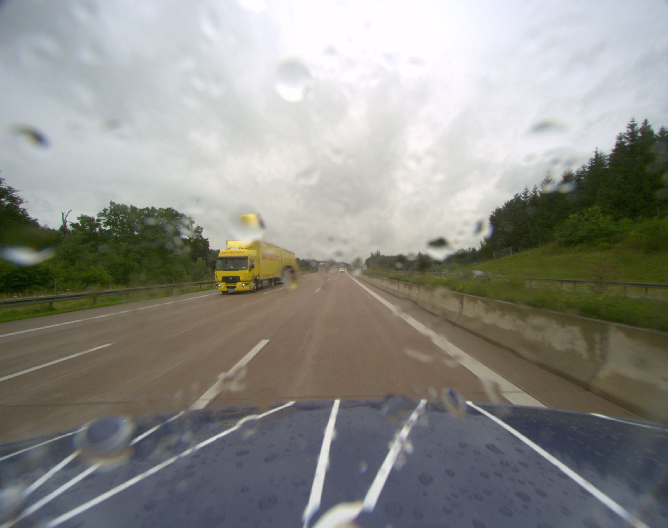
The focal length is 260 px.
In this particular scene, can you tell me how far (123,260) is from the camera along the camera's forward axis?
34182mm

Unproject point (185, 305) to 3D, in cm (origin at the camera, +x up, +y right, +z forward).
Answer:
(-218, -773, 1340)

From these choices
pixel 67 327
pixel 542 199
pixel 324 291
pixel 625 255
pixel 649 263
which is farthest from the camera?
pixel 542 199

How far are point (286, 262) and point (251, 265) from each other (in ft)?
36.3

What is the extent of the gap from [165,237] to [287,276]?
29.2 m

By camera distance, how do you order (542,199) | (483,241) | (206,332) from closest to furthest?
(206,332)
(542,199)
(483,241)

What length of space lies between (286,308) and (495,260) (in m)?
55.6

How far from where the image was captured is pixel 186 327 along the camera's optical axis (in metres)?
7.94

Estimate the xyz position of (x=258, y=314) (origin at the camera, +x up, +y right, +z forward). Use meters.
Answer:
(-1.96, -2.90, 9.84)

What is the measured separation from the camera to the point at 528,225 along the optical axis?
52748 millimetres

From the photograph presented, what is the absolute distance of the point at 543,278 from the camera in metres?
32.1

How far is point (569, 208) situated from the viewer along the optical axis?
4571cm

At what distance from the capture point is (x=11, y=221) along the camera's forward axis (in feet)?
96.2

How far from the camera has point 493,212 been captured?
60832 millimetres

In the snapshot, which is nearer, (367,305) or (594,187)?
(367,305)

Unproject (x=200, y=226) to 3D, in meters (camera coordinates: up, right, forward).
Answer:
(8.01, -28.73, 55.86)

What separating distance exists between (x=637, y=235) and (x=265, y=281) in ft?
133

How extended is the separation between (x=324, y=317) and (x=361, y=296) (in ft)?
21.2

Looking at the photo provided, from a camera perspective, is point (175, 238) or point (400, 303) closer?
point (400, 303)

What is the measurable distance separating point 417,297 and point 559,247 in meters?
41.4

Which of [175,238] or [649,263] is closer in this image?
[649,263]

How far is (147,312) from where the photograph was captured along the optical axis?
37.2ft

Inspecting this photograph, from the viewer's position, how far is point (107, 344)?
639 centimetres
